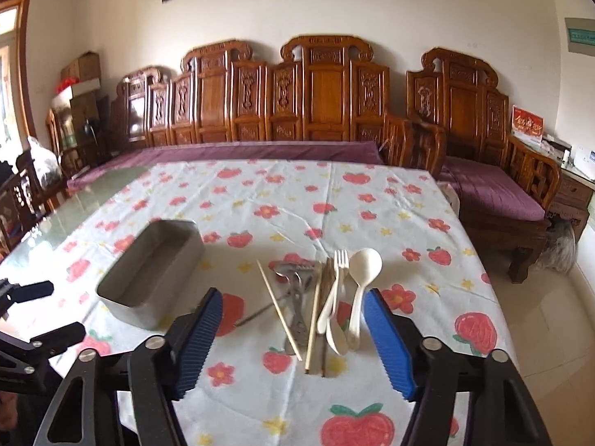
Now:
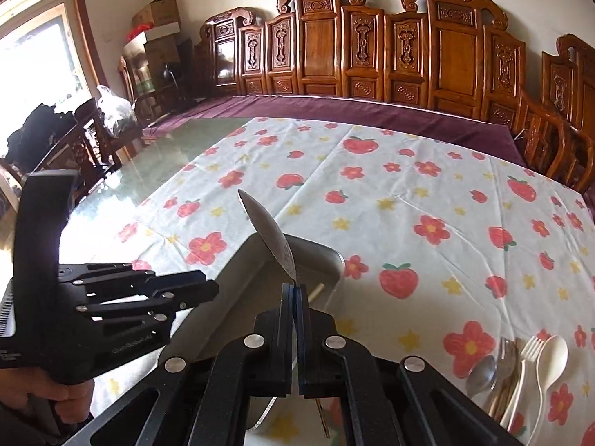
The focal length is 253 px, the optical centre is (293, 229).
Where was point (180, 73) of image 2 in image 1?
[98, 128]
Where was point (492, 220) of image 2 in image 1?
[319, 199]
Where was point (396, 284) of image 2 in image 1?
[238, 241]
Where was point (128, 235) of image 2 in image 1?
[71, 247]
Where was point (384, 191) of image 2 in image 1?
[238, 197]
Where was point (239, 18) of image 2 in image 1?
[149, 77]
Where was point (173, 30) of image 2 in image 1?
[95, 86]
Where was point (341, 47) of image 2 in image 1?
[230, 99]
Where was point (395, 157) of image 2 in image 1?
[252, 176]
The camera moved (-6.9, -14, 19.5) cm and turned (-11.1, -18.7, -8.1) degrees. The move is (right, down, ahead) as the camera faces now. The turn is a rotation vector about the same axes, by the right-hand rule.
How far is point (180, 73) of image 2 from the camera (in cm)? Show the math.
Match in image 1: (98, 128)
Lens distortion: too large to triangulate
Depth ≈ 144.0 cm
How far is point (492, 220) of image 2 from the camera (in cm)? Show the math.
Match in image 1: (319, 199)
Lens distortion: too large to triangulate
Depth ≈ 31.8 cm
